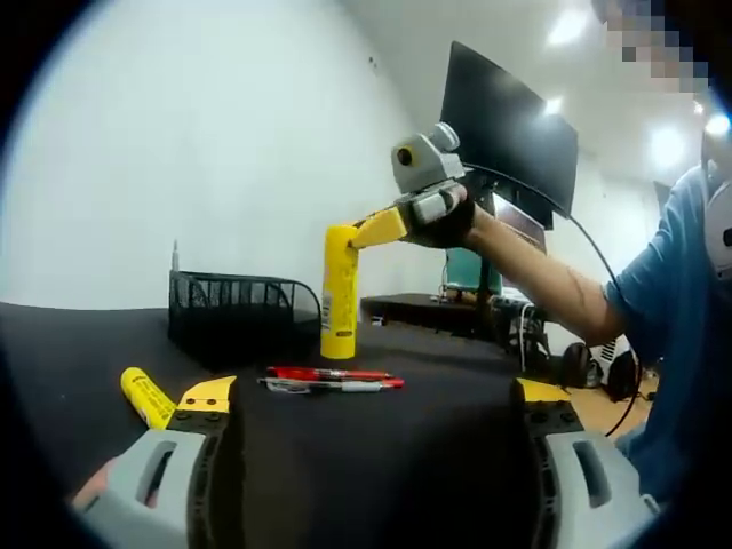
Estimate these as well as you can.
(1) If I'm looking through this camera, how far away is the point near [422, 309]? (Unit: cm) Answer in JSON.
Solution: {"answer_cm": 117.8}
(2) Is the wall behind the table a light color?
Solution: Yes, the wall is white or very pale.
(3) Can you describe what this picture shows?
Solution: A person in a blue shirt uses a hand-held gripper with yellow tips at a dark table holding yellow tubes, pens and a black mesh organizer.
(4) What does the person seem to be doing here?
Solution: They seem to be picking up or placing a yellow tube with a gripper.
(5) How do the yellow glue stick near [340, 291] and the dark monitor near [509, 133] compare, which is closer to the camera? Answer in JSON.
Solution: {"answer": "yellow glue stick"}
